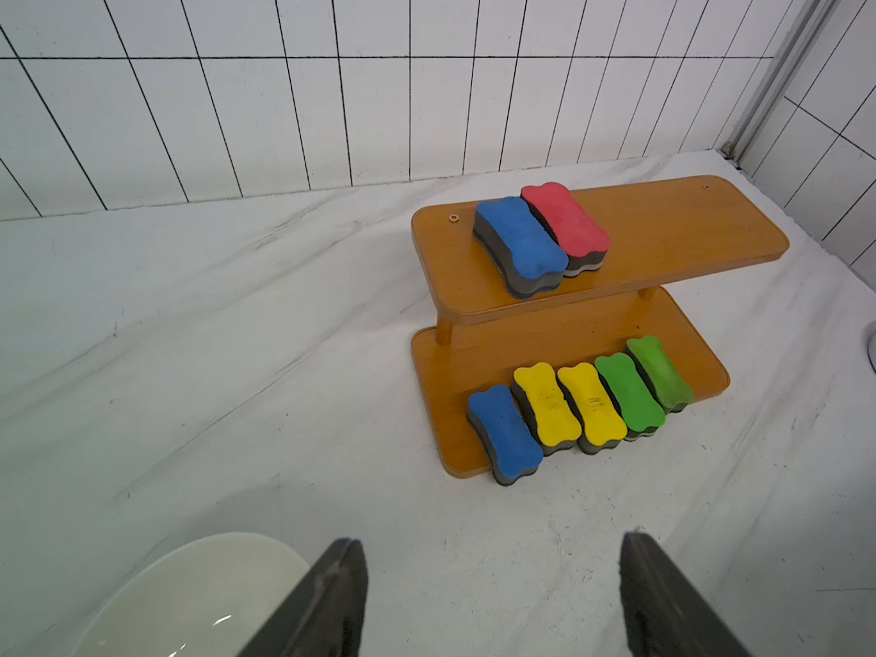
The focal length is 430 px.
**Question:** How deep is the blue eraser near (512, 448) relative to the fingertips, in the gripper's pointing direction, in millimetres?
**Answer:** 181 mm

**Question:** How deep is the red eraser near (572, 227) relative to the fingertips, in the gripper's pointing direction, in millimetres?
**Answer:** 214 mm

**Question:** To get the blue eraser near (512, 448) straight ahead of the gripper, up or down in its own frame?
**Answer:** Down

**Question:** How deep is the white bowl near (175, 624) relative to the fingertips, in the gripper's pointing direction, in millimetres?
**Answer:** 81 mm

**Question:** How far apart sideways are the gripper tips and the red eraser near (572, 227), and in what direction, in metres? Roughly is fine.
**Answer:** Right: 0.06 m

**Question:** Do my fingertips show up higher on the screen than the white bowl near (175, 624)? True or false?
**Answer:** True

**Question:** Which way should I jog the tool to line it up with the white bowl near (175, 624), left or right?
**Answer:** Left

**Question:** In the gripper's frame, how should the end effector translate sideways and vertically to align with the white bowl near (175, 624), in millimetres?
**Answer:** Left: 176 mm; down: 175 mm

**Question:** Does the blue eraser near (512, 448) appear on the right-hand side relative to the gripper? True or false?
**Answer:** True

